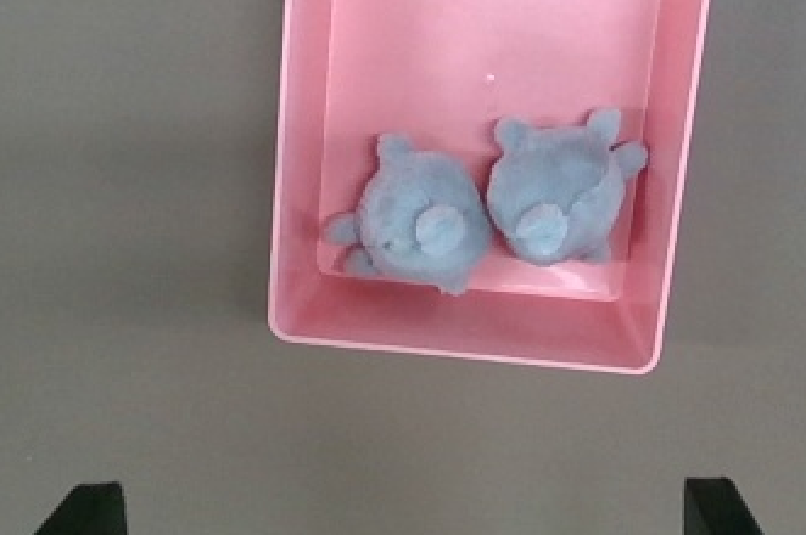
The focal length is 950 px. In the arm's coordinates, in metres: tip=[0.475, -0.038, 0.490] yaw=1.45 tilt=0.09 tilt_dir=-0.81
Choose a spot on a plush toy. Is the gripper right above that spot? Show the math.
Plush toy: pixel (556, 181)
Going straight down, the gripper lands at: (486, 109)
Error right in the image: about 0.046 m
Error up in the image: about -0.037 m
Image right, in the arm's axes = (cos(yaw), sin(yaw)) = (cos(1.45), sin(1.45)) = (0.121, 0.993)
Image up, in the arm's axes = (-sin(yaw), cos(yaw)) = (-0.993, 0.121)
Move = error right * image right + error up * image up = 0.046 * (0.121, 0.993) + (-0.037) * (-0.993, 0.121) = (0.042, 0.041) m
New position = tip + move = (0.475, -0.038) + (0.042, 0.041) = (0.517, 0.003) m
Distance to move = sqrt(0.042^2 + 0.041^2) = 0.059 m
Lined up (within 0.02 m)? 0.059 >= 0.02, so no
